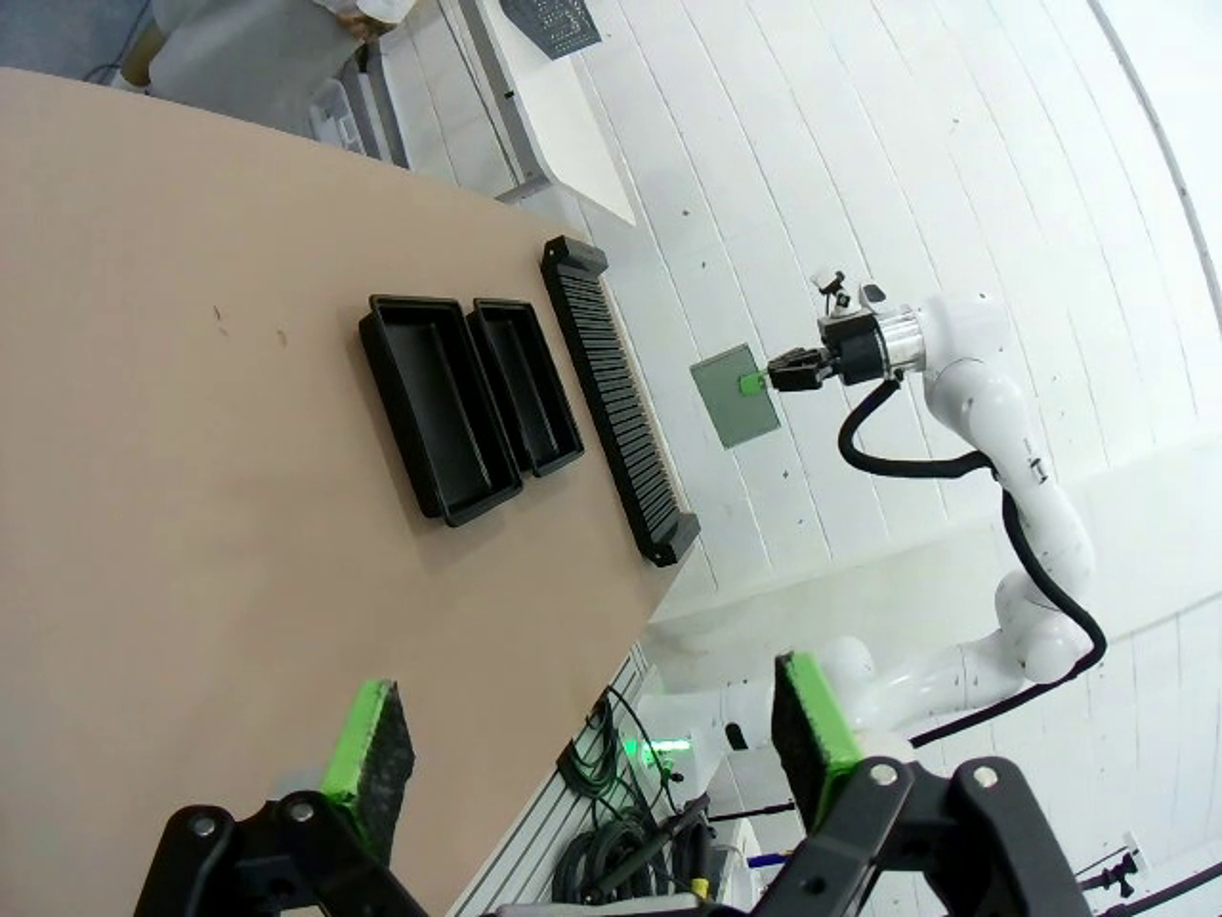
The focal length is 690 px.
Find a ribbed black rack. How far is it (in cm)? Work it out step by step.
Position in the image: (663, 530)
Edges: (563, 237), (677, 560)
Size in pixels = sqrt((677 - 563)**2 + (560 - 237)**2) = 343 px
Actual size ~ 47.1 cm
Distance from the camera = focal length * actual size / size in pixels = 690 * 47.1 / 343 = 94.7 cm
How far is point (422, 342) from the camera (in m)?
0.587
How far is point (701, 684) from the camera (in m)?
2.237
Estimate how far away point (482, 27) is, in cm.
107.5
